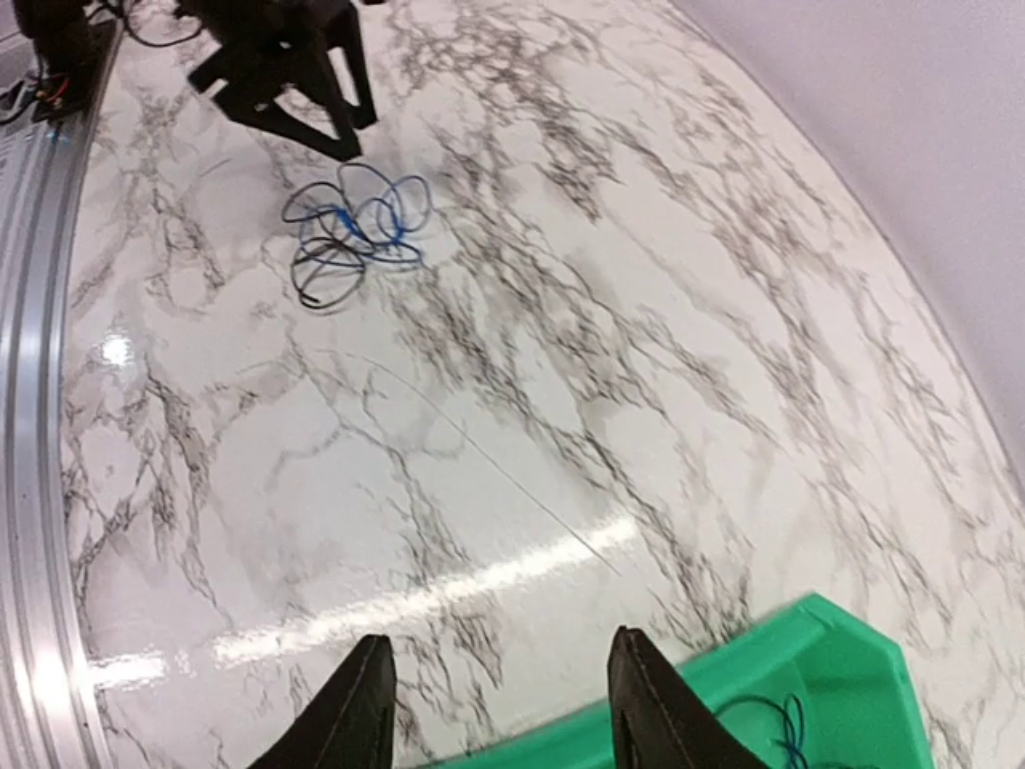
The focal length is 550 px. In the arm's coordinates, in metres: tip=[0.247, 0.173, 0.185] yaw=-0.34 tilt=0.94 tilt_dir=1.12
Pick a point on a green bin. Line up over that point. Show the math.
Green bin: pixel (812, 652)
Spot straight below the gripper: (448, 650)
Error right in the image ≈ 0.197 m
Error up in the image ≈ -0.019 m
Image right, in the arm's axes = (cos(yaw), sin(yaw)) = (cos(-0.34), sin(-0.34)) = (0.943, -0.333)
Image up, in the arm's axes = (-sin(yaw), cos(yaw)) = (0.333, 0.943)
Move = error right · image right + error up · image up = 0.197 · (0.943, -0.333) + (-0.019) · (0.333, 0.943) = (0.179, -0.084) m
Goal = tip + move = (0.247, 0.173) + (0.179, -0.084) = (0.426, 0.089) m
Distance to move = √(0.179² + (-0.084)²) = 0.198 m
Lined up to begin with (within 0.02 m)? 0.198 ≥ 0.02, so no
